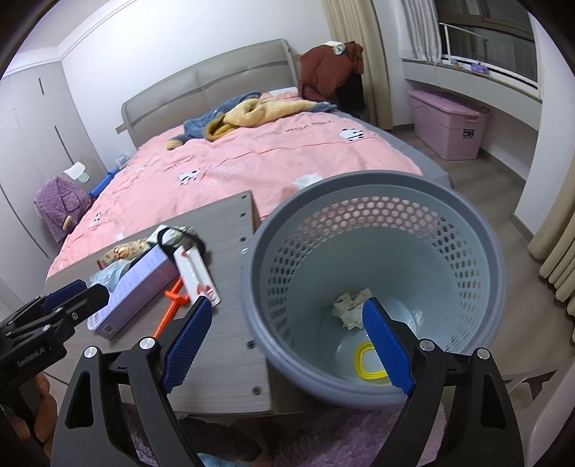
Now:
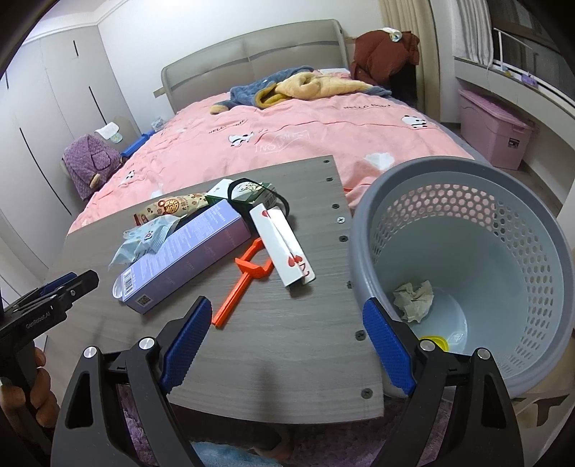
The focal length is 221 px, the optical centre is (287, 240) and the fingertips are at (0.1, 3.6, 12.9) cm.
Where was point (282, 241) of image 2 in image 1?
[195, 275]
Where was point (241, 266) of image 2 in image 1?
[169, 296]
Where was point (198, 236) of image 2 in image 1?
[140, 276]
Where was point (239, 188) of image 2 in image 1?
[167, 234]
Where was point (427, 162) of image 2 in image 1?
[330, 182]
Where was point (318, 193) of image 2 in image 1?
[232, 228]
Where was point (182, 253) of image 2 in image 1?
[129, 290]
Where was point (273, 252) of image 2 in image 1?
[188, 285]
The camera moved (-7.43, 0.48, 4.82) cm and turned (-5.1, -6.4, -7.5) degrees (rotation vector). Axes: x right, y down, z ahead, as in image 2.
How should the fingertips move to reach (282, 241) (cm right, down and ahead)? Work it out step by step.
In image 1: (195, 275)
Lens distortion: too large to triangulate
Estimated depth ≈ 18.6 cm
Right of the camera = (x − centre x) × depth ÷ focal length = (282 − 287) × 18.6 ÷ 221 = -0.4 cm
Down from the camera = (y − centre y) × depth ÷ focal length = (241 − 240) × 18.6 ÷ 221 = 0.1 cm
Offset = (right, down, depth) − fingertips = (-0.4, 0.1, 18.6) − (0.1, 3.6, 12.9) = (-0.5, -3.5, 5.7) cm
Between the fingers? no
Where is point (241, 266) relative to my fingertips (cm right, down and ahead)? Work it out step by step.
In image 1: (169, 296)
Lens distortion: too large to triangulate
Estimated depth ≈ 19.0 cm
Right of the camera = (x − centre x) × depth ÷ focal length = (241 − 287) × 19.0 ÷ 221 = -4.0 cm
Down from the camera = (y − centre y) × depth ÷ focal length = (266 − 240) × 19.0 ÷ 221 = 2.2 cm
Offset = (right, down, depth) − fingertips = (-4.0, 2.2, 19.0) − (0.1, 3.6, 12.9) = (-4.1, -1.4, 6.1) cm
Between the fingers? no
